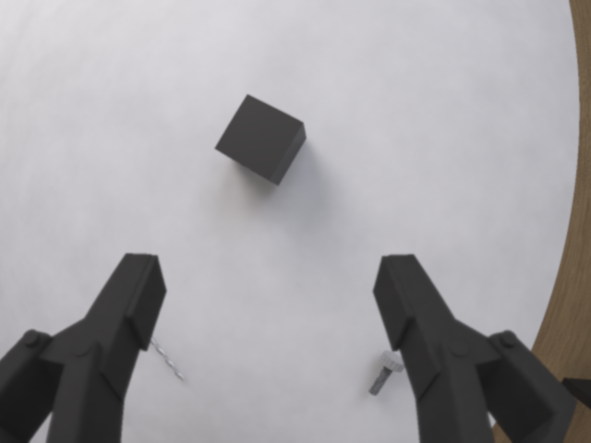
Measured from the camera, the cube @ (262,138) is 17.5 cm away.
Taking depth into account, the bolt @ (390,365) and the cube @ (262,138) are 16.5 cm apart.
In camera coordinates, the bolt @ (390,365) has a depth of 19.2 cm.
